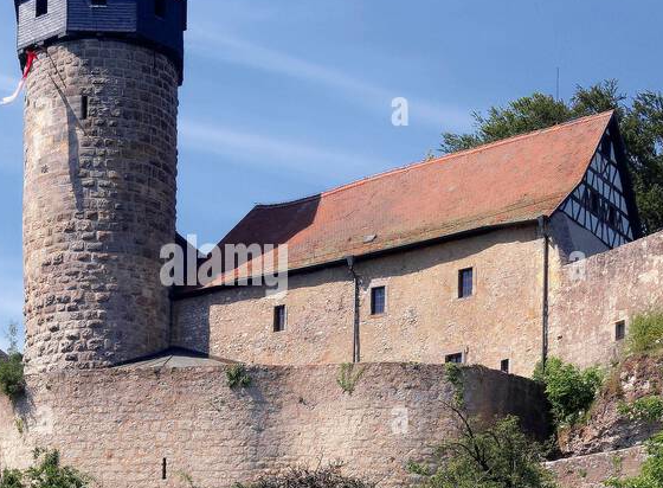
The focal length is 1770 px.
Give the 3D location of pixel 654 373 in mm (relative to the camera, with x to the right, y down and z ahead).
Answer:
(5244, 2117, 29058)

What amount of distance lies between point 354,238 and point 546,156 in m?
4.10

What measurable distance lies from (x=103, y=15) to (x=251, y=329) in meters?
6.93

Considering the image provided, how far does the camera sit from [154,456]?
29835mm

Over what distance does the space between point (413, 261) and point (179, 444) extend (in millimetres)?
6831

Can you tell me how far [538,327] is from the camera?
32.2 metres

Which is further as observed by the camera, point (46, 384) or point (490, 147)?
point (490, 147)

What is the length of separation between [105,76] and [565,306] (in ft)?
32.9

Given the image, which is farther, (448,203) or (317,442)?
(448,203)

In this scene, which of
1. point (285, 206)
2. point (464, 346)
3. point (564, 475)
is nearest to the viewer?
point (564, 475)

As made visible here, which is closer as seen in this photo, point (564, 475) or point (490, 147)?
point (564, 475)

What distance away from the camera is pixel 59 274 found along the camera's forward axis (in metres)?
34.0

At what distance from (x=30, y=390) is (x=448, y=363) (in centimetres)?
737

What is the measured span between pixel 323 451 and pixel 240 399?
5.67ft

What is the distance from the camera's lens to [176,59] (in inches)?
1413

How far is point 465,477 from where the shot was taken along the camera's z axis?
26.9 metres

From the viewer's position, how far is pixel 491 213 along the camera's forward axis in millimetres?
33617

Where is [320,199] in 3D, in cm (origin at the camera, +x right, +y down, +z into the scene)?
(-25, -96, 3854)

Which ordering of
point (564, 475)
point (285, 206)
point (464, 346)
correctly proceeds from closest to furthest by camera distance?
point (564, 475) < point (464, 346) < point (285, 206)

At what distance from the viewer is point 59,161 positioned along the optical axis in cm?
3431

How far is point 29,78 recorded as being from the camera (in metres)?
35.3

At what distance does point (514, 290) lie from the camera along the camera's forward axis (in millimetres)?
32791

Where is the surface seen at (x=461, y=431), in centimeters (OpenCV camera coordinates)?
(211, 306, 2889)
